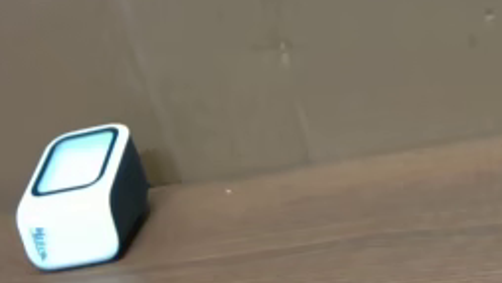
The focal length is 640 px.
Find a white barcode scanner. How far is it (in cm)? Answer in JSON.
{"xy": [83, 204], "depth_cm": 54.9}
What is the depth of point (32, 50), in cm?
65.9
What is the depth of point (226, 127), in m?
0.661
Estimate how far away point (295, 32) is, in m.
0.602
